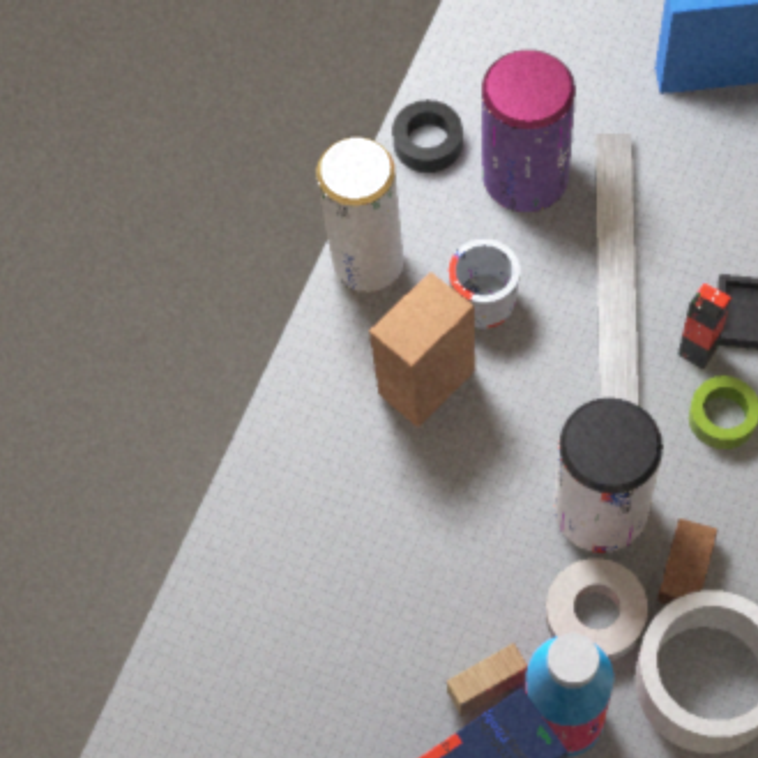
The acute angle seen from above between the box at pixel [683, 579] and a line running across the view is 72 deg.
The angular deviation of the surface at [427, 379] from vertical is 0 deg.
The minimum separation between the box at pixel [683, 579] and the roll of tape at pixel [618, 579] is 0.01 m.
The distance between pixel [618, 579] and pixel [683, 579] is 0.04 m.
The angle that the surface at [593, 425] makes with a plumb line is 90 deg.
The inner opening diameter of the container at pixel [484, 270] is 0.04 m.
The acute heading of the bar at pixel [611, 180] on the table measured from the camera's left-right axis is 88 deg.
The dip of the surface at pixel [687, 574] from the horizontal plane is 0 deg.
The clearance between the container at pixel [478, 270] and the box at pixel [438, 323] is 0.02 m.
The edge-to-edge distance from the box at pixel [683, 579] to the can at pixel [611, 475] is 0.02 m.
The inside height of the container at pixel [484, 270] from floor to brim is 0.04 m.
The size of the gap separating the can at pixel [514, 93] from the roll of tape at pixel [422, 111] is 0.02 m.
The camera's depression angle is 65 deg.
